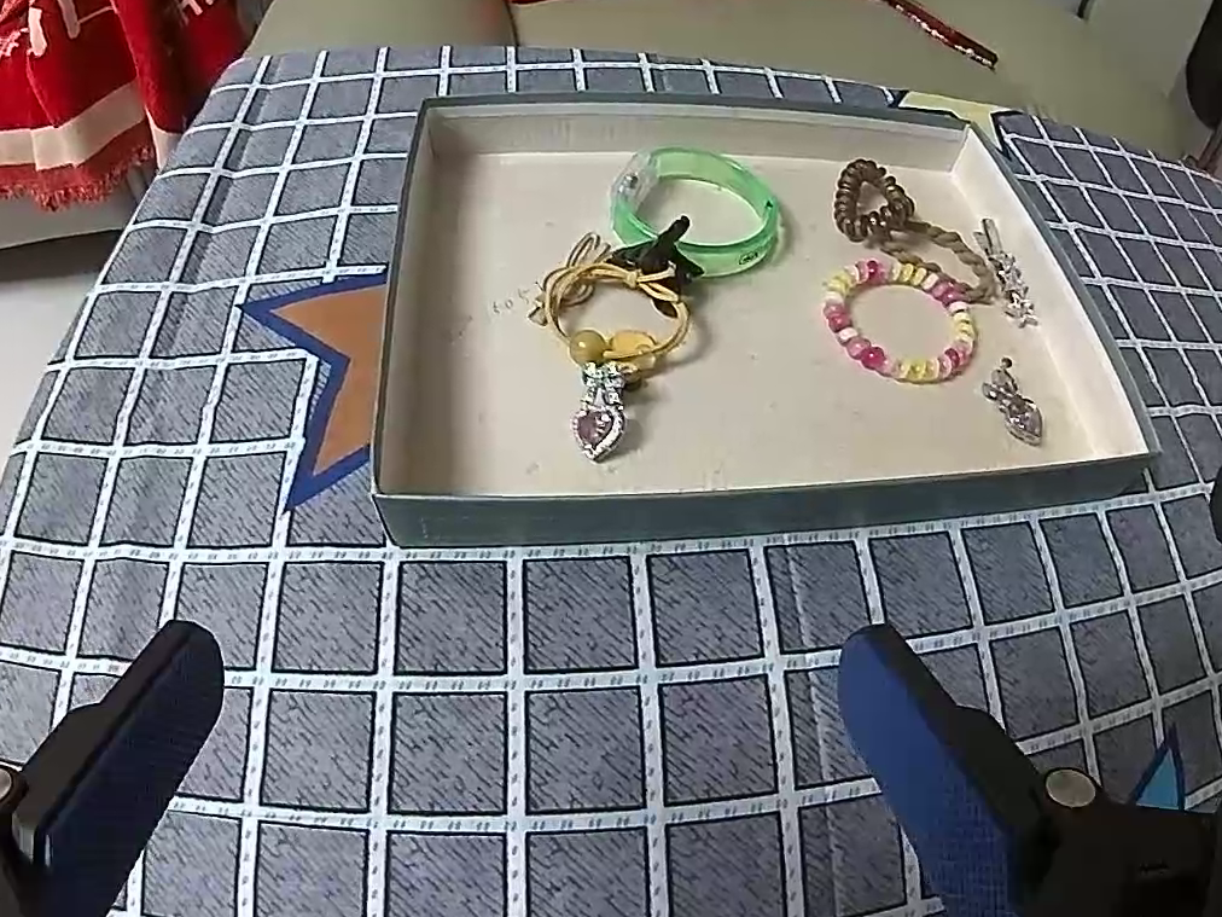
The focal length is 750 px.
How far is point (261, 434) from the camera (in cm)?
26.3
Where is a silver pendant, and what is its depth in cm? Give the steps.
Position in the image: (598, 424)
Edge pixels: (598, 361), (598, 460)
Size in the image = 460 - 361 = 99 px
Real size ≈ 3.5 cm
Depth = focal length × real size / size in the image = 750 × 3.5 / 99 = 26.5 cm
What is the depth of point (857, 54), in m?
0.598
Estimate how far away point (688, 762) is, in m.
0.196
